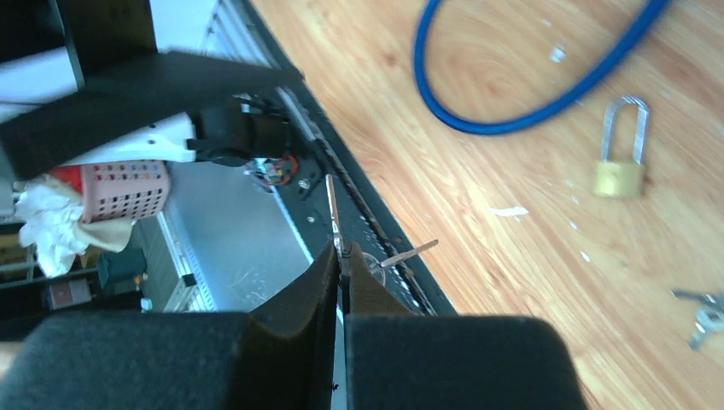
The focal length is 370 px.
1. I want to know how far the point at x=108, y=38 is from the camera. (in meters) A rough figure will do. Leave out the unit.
0.16
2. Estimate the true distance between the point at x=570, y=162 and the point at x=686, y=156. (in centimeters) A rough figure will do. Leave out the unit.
7
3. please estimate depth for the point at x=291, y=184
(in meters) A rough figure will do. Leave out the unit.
0.55
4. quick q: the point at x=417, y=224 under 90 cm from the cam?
yes
